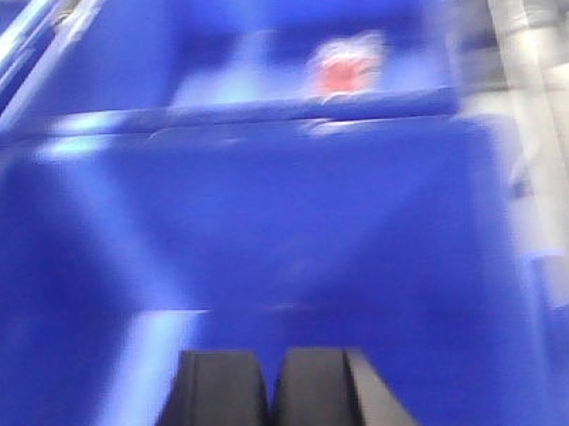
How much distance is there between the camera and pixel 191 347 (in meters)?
0.582

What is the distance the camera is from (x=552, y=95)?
76.6 cm

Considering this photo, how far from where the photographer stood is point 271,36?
1.015 meters

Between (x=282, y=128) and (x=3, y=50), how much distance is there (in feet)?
0.947

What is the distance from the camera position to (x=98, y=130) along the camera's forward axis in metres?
0.537

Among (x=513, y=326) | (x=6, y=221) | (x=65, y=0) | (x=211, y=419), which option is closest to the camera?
(x=211, y=419)

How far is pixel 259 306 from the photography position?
1.965ft

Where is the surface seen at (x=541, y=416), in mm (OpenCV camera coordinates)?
(109, 87, 304)

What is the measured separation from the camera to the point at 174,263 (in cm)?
57.9

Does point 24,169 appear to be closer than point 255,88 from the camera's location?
Yes

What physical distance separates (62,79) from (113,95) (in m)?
0.109

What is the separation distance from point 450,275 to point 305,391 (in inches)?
18.27

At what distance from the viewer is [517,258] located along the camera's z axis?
381 mm

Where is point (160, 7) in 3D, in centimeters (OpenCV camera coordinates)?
(-16.1, -26.7, 91.3)

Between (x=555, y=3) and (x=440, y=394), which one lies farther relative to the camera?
(x=555, y=3)

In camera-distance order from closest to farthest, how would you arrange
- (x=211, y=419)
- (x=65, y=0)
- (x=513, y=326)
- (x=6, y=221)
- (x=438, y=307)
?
1. (x=211, y=419)
2. (x=513, y=326)
3. (x=6, y=221)
4. (x=438, y=307)
5. (x=65, y=0)

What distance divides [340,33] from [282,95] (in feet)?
0.594

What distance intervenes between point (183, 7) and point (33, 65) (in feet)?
1.342

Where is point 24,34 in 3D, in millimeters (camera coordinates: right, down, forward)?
(-240, -165, 649)

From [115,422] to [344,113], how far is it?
29.0cm

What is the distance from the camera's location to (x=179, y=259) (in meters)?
0.575

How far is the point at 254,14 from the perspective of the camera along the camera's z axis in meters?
1.010

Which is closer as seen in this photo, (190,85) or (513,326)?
(513,326)
